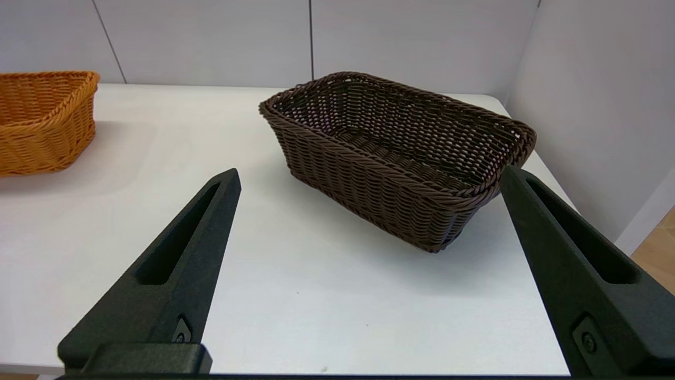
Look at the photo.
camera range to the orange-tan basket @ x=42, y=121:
425 mm.
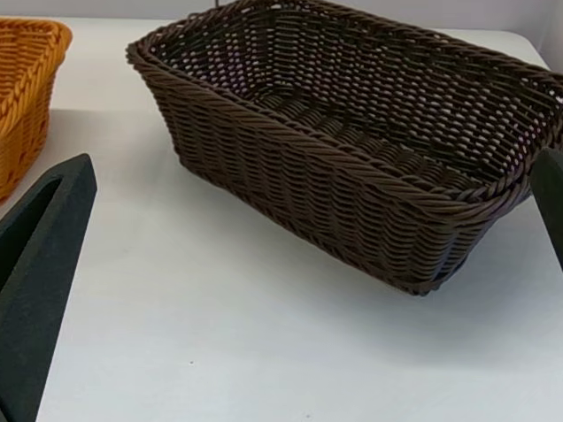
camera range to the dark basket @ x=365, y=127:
490 mm.
